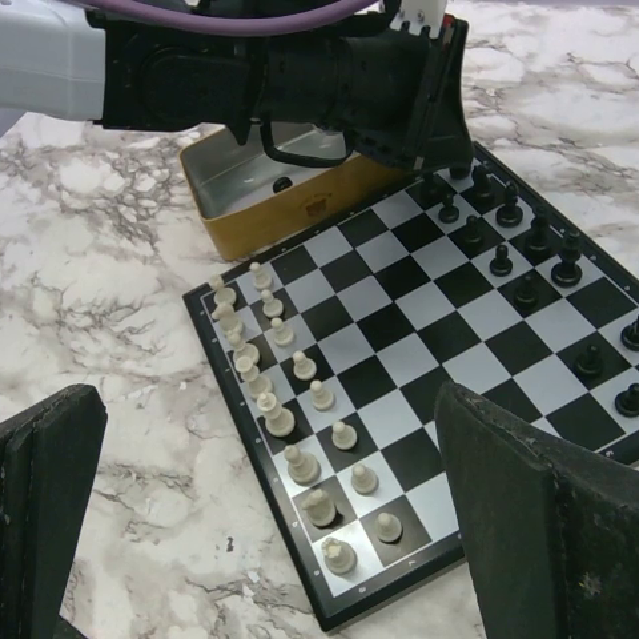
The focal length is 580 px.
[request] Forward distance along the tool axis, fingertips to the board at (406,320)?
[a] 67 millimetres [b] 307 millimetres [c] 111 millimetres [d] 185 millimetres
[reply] d
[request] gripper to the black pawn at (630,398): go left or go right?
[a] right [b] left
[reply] a
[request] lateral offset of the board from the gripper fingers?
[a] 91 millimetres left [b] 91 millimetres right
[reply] b
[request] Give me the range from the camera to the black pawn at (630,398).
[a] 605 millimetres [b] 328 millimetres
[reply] b
